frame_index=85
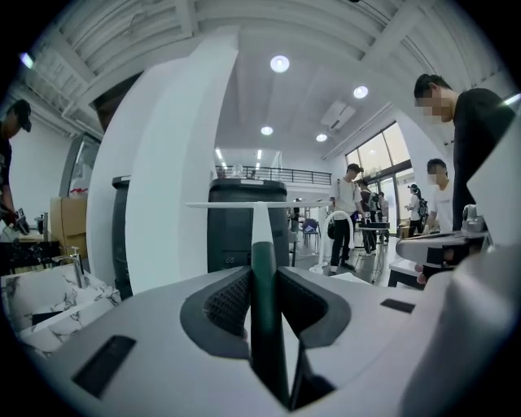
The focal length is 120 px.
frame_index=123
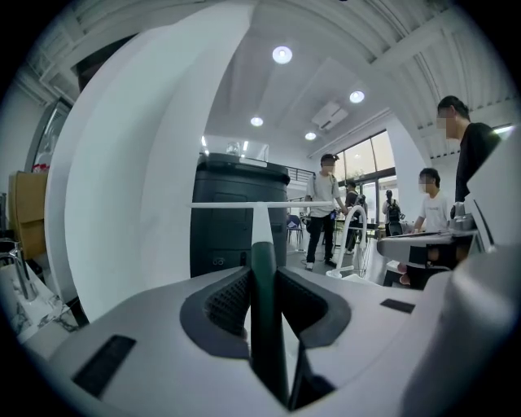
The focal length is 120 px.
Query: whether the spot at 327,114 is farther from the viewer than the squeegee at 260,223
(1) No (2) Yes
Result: 2
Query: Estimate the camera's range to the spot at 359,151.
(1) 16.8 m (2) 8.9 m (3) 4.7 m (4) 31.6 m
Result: 3
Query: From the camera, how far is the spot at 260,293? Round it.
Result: 0.1 m
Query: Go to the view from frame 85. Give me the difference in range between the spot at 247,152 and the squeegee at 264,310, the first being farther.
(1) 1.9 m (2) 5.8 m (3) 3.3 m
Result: 2
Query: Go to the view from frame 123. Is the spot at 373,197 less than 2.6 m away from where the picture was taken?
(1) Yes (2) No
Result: 2
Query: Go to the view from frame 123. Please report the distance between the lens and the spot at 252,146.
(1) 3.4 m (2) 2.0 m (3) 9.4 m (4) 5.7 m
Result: 4
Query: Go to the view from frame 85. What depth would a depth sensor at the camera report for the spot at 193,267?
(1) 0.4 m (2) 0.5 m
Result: 1
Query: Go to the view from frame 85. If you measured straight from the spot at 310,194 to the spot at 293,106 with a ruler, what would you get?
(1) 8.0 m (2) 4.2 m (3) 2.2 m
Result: 2
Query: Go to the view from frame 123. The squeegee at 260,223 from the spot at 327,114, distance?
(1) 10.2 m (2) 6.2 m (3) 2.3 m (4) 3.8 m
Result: 2
